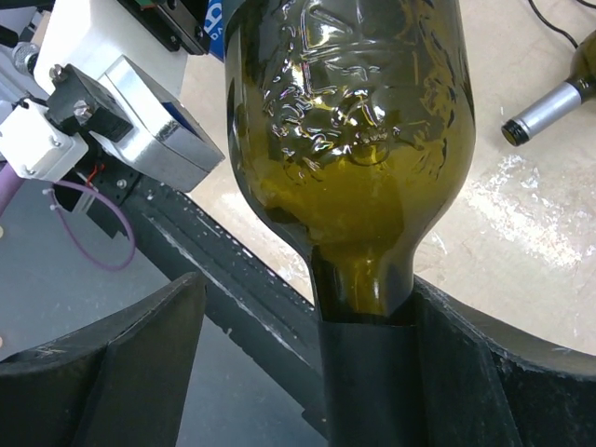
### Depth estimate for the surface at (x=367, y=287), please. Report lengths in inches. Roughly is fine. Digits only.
5

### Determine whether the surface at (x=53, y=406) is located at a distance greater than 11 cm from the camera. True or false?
False.

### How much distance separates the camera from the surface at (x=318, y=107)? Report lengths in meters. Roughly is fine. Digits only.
0.11

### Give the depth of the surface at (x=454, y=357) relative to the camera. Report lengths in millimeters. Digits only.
94

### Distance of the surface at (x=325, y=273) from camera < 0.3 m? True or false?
True.

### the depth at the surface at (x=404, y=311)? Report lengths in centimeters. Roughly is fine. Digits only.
12

